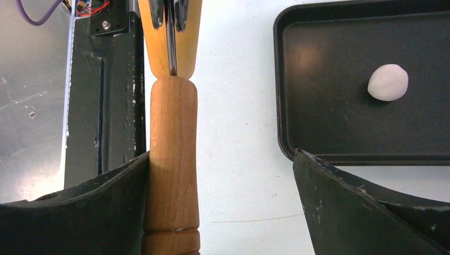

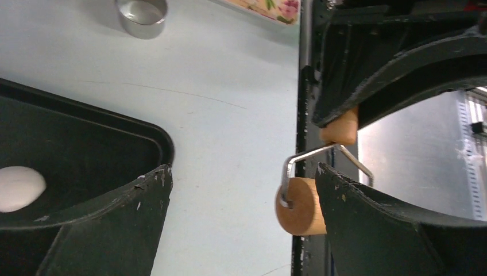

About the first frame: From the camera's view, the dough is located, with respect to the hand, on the right.
